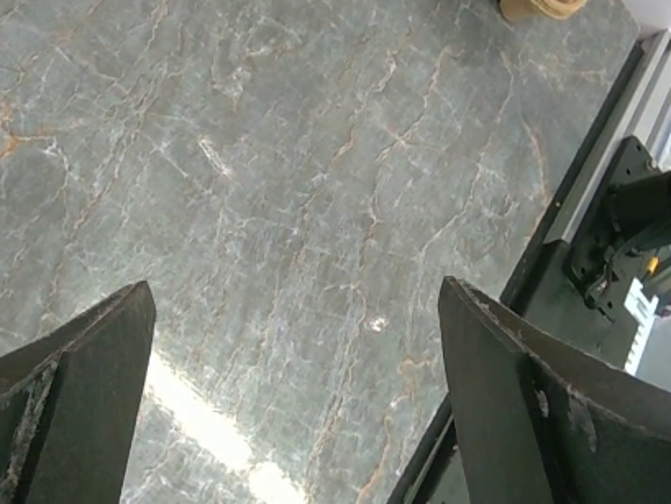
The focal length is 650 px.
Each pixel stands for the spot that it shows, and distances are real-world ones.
Estimate the distance that separates point (289, 38) and point (102, 478). Reply in plain English. -> It comes to 37.2 centimetres.
Estimate the distance that separates point (483, 247) and point (232, 7). Reply in plain English. -> It comes to 25.4 centimetres.
Estimate the distance that separates point (527, 263) and point (397, 261). Reply in plain English. -> It comes to 14.1 centimetres.
What's the distance from my viewpoint to point (232, 7)? Reply in plain English. -> Close to 41.1 centimetres.
depth from camera for point (102, 478)
Reply in plain English. -> Somewhere near 11.2 centimetres.
From where this photo was taken, how far away is point (337, 485)? Reply in plain English. -> 38.3 centimetres, roughly.
Farther one, point (527, 263) or point (289, 38)? Reply in plain English. -> Looks like point (527, 263).
